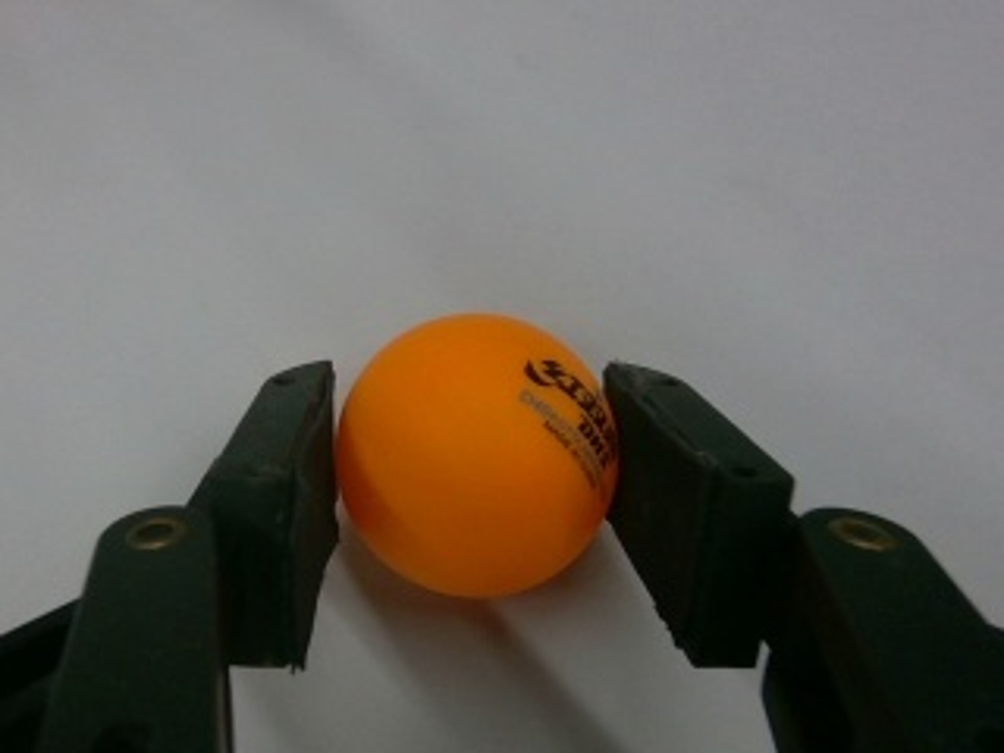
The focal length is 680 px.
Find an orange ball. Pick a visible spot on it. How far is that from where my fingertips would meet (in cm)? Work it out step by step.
Where the fingertips would meet: pixel (467, 415), depth ≈ 11.2 cm
Orange ball: pixel (472, 453), depth ≈ 7.3 cm
Forward = object depth − fingertip depth = 7.3 − 11.2 = -3.9 cm
Right of the fingertips ≈ -0.3 cm
Down from the fingertips ≈ 0.2 cm
Distance = √(forward² + right² + down²) = √((-3.9)² + (-0.3)² + 0.2²) = 3.9 cm
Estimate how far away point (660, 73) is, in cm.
15.8
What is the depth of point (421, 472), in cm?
7.5
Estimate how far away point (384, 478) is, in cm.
7.8
